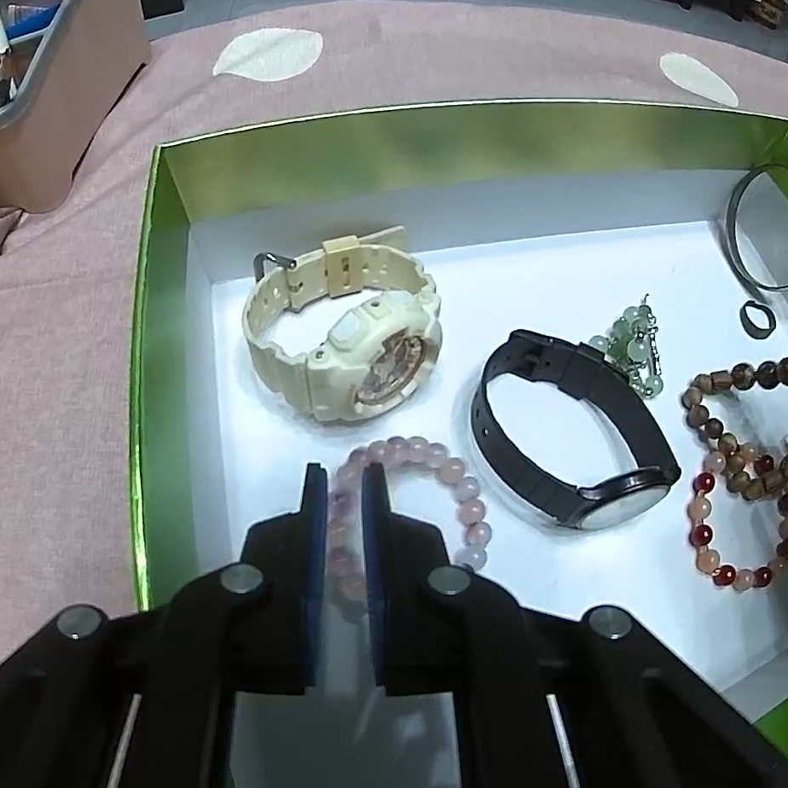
If the box drawn around the cream watch at pixel column 380, row 348 is expanded until it covers the black watch at pixel column 532, row 356 too, which vertical edge of the box stays where it was, the right or left one? -> left
Would sliding the cream watch at pixel column 380, row 348 a little leftward in the image bring it nearer to the black watch at pixel column 532, row 356? -> no
